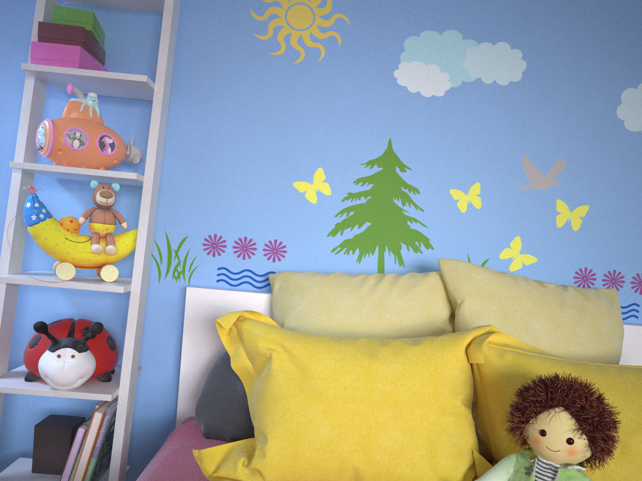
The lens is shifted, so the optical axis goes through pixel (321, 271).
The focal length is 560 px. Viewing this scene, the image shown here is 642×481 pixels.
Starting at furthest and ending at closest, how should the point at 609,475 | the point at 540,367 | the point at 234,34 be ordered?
1. the point at 234,34
2. the point at 540,367
3. the point at 609,475

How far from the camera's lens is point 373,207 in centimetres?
179

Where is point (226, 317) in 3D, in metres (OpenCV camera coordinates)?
(-0.23, 0.11, 1.33)

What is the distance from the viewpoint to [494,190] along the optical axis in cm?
180

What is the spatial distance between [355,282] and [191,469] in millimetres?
653

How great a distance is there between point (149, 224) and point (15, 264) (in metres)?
0.39

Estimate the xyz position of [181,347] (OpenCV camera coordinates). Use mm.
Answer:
(-452, 247, 1798)

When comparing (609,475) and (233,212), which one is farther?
(233,212)

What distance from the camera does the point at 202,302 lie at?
1708mm

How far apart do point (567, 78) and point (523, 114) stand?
0.18 meters

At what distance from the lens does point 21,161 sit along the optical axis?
1555 mm

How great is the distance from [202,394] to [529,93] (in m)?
1.37

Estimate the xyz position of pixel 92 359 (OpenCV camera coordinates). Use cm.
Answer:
(-61, 24, 148)

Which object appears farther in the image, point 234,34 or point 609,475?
point 234,34

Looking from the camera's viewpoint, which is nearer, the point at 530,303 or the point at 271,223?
the point at 530,303

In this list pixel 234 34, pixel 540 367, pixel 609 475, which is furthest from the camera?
pixel 234 34

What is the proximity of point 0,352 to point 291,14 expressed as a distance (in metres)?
1.32

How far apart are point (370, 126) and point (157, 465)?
3.83 ft

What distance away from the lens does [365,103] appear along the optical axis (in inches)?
69.8

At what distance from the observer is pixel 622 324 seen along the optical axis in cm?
161

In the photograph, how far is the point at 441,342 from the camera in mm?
1236

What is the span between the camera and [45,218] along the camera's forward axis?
58.0 inches

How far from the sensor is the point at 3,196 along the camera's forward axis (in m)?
1.75
